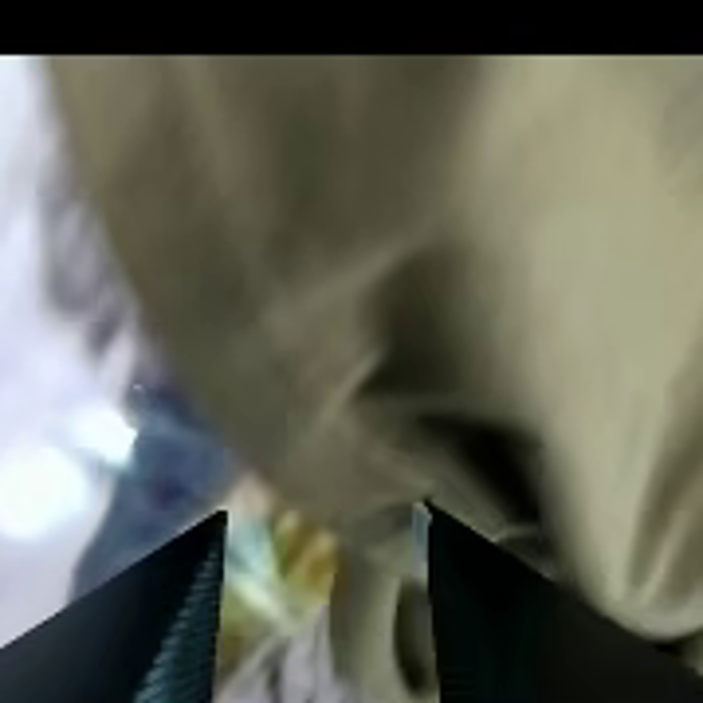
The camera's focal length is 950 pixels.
The distance from the camera to the spot at pixel column 41, row 543 is 18.6cm.
A string stretched from the spot at pixel column 111, row 104 to the spot at pixel column 53, row 284 would measure 3.3cm.
From the spot at pixel column 56, row 233 to the spot at pixel column 45, row 536 it is 6.2cm.
The spot at pixel column 92, row 269 appears at a camera distance of 17.1cm.
The spot at pixel column 56, row 233 lies at roughly 16.3cm from the camera.
The depth of the spot at pixel column 53, row 284 is 16.6cm.
A straight line from the spot at pixel column 135, row 162 to the spot at pixel column 92, row 269 would be 2.1cm long.
